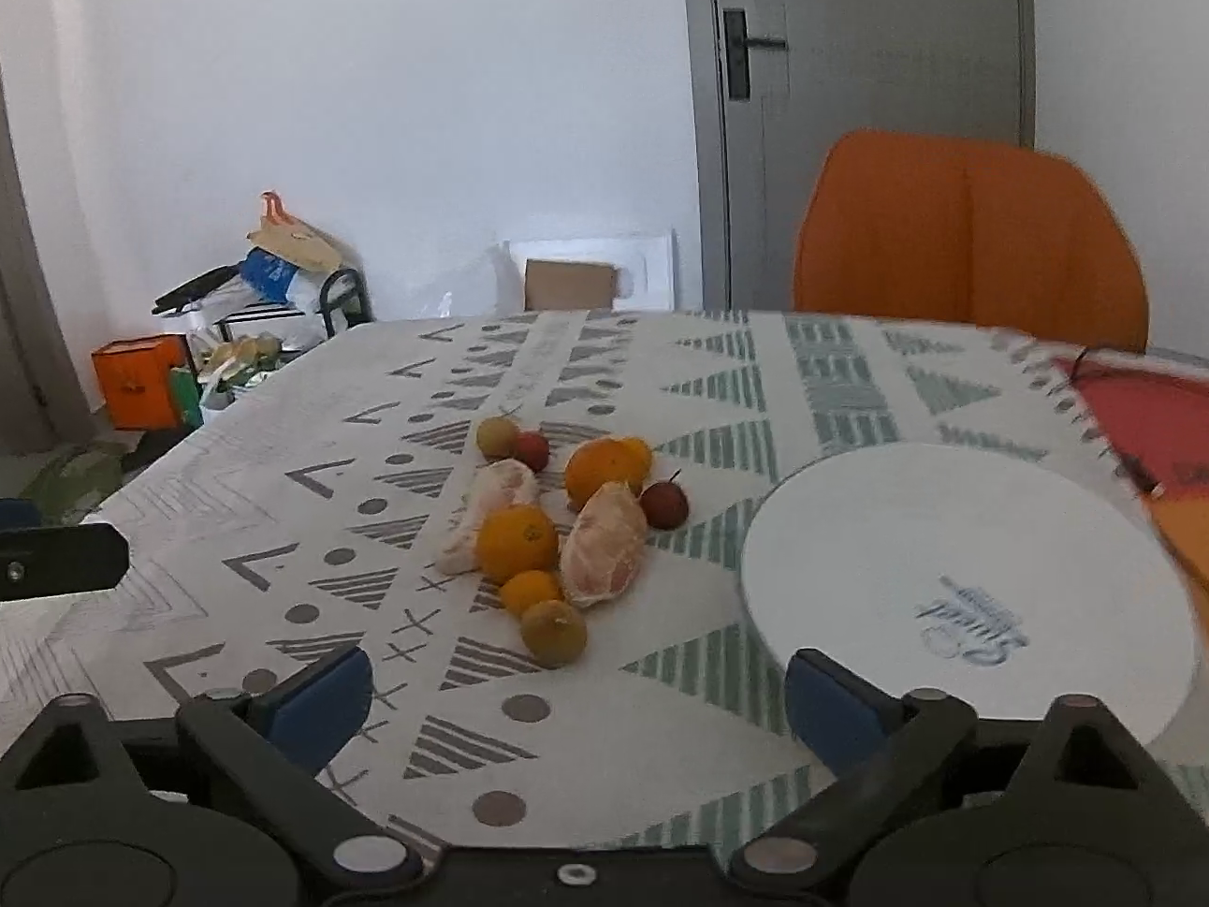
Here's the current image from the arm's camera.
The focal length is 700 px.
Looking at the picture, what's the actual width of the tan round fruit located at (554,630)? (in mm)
It's about 26 mm across.
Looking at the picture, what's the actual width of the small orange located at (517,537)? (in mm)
It's about 40 mm across.
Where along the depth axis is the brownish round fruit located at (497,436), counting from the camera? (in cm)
The depth is 43.0 cm.
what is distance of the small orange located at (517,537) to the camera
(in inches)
Looks like 12.6 in.
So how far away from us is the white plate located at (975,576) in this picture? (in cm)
About 29.1 cm.
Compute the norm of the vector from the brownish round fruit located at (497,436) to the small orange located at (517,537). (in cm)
Best guess: 12.6 cm.
